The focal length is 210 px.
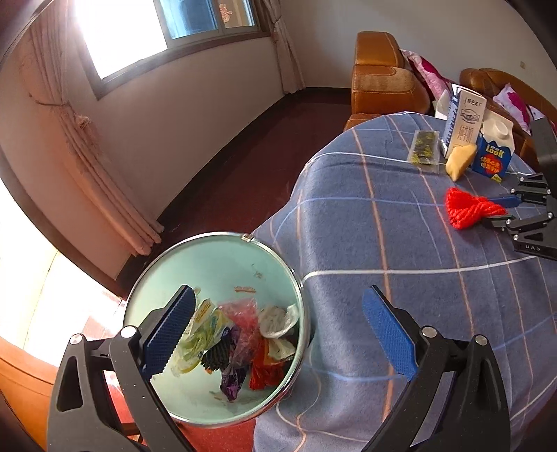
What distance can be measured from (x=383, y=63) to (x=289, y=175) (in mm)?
919

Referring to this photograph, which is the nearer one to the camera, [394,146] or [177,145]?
[394,146]

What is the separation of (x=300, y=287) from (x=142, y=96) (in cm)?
117.6

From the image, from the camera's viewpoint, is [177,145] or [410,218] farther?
[177,145]

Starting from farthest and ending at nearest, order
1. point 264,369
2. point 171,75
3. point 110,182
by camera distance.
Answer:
point 171,75 > point 110,182 > point 264,369

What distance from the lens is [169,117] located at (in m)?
0.983

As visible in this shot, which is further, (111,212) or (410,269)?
(111,212)

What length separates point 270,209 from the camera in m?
1.143

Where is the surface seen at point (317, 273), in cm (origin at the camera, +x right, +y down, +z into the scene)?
(3.5, 4.0, 18.8)

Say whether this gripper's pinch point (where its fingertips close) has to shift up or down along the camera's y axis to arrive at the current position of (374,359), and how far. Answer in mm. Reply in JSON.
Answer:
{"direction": "down", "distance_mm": 64}

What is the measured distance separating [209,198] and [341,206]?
118.7cm

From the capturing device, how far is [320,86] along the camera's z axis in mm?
2119

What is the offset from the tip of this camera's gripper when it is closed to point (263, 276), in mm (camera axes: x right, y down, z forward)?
(-21, 31, 156)

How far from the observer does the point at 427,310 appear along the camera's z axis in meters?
0.142

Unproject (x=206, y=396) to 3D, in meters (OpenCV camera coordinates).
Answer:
(-0.097, 0.225, 0.210)

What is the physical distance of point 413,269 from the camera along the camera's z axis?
170 mm

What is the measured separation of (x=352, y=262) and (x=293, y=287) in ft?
0.194

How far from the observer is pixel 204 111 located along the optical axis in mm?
1210

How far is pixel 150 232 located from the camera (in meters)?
0.899

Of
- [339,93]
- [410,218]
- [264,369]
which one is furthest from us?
[339,93]

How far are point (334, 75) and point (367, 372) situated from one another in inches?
105.14

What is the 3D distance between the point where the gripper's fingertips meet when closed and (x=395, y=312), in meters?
0.073

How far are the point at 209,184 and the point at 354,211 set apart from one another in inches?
51.93

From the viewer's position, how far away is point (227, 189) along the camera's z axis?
1323 mm

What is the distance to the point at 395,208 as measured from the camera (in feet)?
0.722

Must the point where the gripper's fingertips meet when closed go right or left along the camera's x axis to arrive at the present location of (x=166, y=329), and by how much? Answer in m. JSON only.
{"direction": "left", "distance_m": 0.046}

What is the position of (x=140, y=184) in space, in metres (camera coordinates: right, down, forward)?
(-0.722, -0.227, 0.935)
